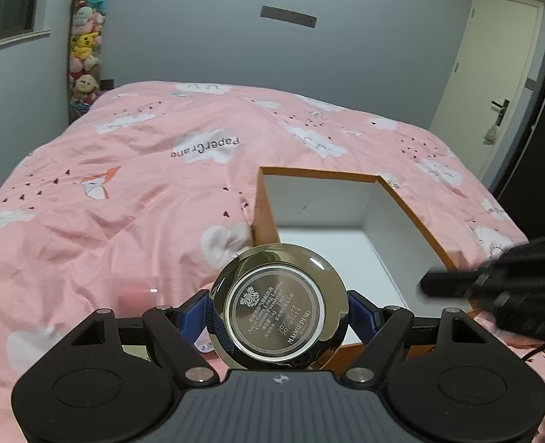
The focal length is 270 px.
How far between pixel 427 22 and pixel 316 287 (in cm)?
269.6

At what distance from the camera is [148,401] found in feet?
0.151

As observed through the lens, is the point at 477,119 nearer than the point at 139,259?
No

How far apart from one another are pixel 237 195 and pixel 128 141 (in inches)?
13.36

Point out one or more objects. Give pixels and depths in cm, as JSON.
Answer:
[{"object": "round gold cushion compact", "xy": [278, 306], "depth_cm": 12.3}, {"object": "pink sponge", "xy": [138, 291], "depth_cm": 27.8}, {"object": "open orange box", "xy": [267, 208], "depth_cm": 32.7}, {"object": "pink quilt", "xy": [132, 190], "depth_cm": 44.0}]

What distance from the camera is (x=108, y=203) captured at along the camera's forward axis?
0.395 m

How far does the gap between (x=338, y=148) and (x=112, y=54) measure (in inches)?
73.39

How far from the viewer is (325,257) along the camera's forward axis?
430 mm

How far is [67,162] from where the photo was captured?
485 mm

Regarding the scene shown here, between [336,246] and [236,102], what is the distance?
0.534 metres

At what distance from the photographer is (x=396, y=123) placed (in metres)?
1.149

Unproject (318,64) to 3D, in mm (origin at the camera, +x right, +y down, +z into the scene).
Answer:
(349, -1238, 1877)

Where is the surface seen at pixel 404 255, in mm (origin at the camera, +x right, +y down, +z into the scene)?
(198, 50, 374)

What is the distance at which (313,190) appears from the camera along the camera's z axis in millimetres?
435

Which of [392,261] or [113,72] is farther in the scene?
[113,72]

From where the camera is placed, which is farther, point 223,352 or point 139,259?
point 139,259

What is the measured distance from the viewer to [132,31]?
143.2 centimetres

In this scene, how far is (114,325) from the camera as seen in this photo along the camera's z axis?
7.7 cm
